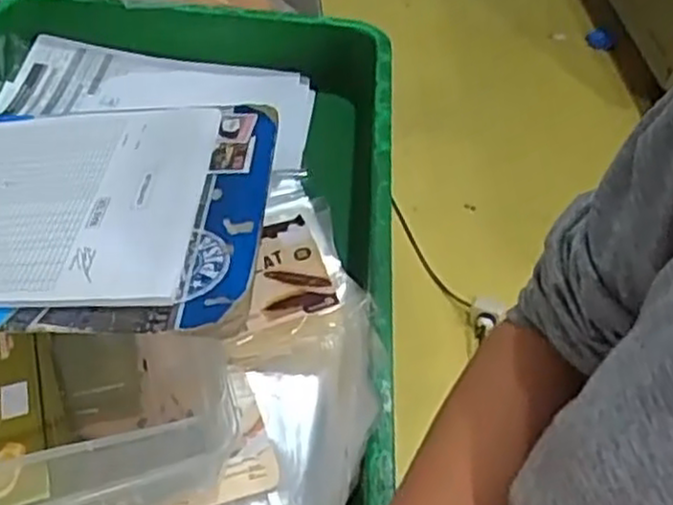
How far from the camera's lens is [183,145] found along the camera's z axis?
523 mm

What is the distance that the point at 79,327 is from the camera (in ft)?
1.265

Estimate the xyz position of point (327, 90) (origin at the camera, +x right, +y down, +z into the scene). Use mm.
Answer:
(-10, -177, 804)

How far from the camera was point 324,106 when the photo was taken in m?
0.797

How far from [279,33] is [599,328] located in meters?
0.533

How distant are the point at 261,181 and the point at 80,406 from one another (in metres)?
0.190

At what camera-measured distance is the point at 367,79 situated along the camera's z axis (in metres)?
0.801

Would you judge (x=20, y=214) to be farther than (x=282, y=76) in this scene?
No

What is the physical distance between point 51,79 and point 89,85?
4.3 centimetres

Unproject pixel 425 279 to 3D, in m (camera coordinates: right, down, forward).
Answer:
(0.194, 0.059, 1.737)

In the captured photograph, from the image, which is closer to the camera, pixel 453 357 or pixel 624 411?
pixel 624 411

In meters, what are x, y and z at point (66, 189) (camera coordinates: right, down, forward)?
(-0.180, -0.042, 0.474)

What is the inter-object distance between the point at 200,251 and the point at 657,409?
254 millimetres

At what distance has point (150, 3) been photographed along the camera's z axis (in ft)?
2.519

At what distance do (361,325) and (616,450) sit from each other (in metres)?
0.261

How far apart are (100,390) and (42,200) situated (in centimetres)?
13.3

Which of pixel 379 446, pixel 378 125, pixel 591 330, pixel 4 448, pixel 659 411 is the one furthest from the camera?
pixel 378 125

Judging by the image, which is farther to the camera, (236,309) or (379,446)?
(379,446)

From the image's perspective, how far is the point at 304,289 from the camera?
520mm

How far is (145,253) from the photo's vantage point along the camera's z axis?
0.422 m

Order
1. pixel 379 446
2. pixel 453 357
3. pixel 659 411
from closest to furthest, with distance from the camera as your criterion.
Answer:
1. pixel 659 411
2. pixel 379 446
3. pixel 453 357

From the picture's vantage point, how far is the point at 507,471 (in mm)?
379

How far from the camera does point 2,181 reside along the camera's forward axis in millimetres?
488
